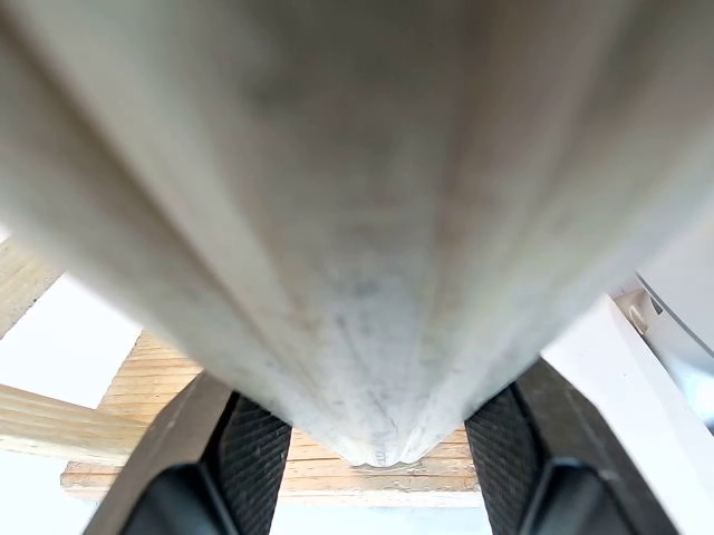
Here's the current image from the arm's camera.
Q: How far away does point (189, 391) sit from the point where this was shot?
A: Point (189, 391) sits about 6.4 centimeters away.
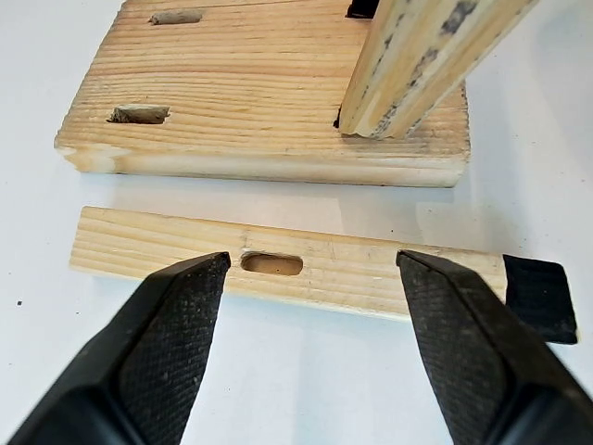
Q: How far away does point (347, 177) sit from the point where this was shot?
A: Point (347, 177) sits about 15.6 centimeters away.
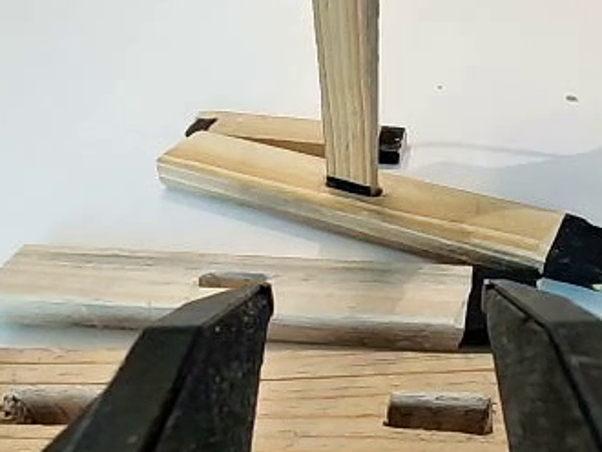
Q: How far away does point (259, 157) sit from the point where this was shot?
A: Point (259, 157) sits about 30.3 centimeters away.
